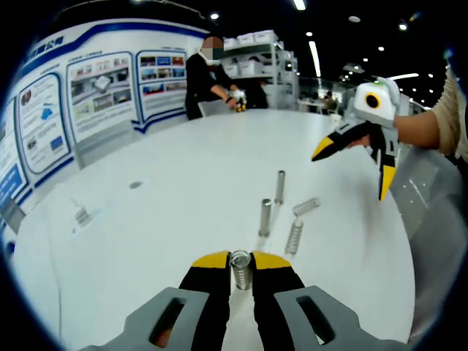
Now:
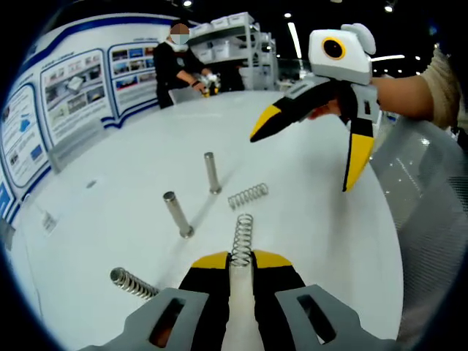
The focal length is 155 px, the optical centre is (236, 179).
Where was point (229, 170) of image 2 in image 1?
[285, 186]
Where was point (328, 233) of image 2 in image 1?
[362, 235]
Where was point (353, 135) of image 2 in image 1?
[384, 166]
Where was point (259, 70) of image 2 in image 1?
[282, 88]
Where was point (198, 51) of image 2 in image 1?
[224, 66]
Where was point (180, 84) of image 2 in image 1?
[211, 97]
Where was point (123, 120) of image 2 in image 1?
[148, 125]
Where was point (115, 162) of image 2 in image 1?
[160, 167]
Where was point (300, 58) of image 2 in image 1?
[319, 76]
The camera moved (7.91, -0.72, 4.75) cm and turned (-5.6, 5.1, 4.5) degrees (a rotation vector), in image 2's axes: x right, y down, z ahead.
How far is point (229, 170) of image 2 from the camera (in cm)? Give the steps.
In image 1: (285, 186)
Lens distortion: small
With the camera's turn undone = (285, 186) rotated by (5.6, -5.1, -4.5) degrees = (270, 168)
Shift in x = 270 - 229 = 41 px
Pixels from centre = 270 - 236 = 34 px
Depth = (focal length * move right - pixels from centre * move ahead) / shift = (155 * 7.91 - 34 * 4.75) / 41 = (1226.05 - 161.5) / 41 = 1064.55 / 41 = 26.0 cm
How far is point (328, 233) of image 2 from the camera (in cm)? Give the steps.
In image 1: (362, 235)
Lens distortion: too large to triangulate
Estimated depth ≈ 14.1 cm
